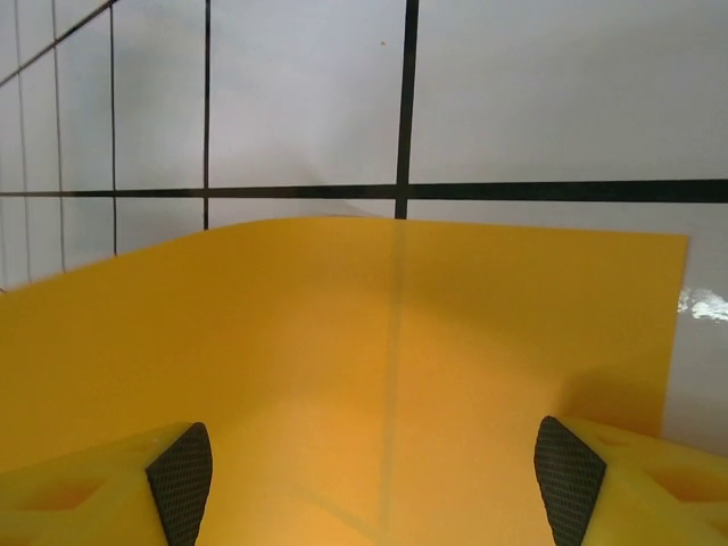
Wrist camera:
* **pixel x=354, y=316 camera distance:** 132 mm
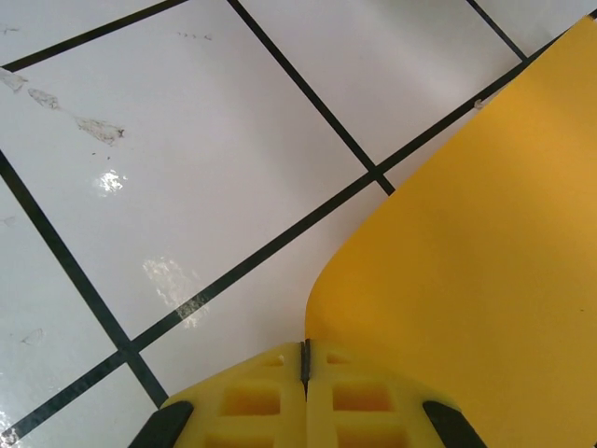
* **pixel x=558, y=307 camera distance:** 122 mm
